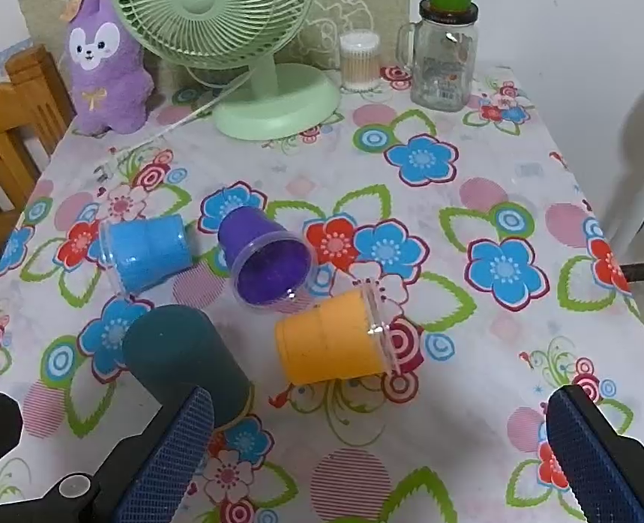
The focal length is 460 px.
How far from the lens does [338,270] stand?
0.425 metres

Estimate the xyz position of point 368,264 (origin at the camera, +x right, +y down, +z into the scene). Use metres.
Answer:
(0.043, 0.003, 0.430)

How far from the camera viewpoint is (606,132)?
2.463 feet

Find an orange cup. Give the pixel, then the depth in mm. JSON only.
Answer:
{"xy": [334, 339], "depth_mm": 320}

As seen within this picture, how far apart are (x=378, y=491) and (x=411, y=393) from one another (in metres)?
0.083

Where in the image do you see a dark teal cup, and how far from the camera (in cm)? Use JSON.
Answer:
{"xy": [188, 356], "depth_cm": 27.3}

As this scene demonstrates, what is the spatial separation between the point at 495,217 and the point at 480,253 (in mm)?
54

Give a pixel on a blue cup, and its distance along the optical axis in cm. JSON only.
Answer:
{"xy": [148, 241], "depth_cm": 40.3}

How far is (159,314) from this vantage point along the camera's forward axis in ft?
0.948

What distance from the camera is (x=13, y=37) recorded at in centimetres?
57.5

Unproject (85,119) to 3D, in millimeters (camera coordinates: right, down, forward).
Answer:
(-360, -209, 604)

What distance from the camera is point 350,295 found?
333 mm

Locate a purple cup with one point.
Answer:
[265, 258]

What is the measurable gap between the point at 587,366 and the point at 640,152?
2.290 ft

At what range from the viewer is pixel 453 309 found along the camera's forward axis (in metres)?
0.389

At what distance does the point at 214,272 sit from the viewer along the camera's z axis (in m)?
0.443

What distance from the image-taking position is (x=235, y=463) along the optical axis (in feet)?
1.073

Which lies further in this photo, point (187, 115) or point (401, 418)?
point (187, 115)

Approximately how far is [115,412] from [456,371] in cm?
29.5

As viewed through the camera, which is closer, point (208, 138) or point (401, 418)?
point (401, 418)

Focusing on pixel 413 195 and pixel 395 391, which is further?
pixel 413 195
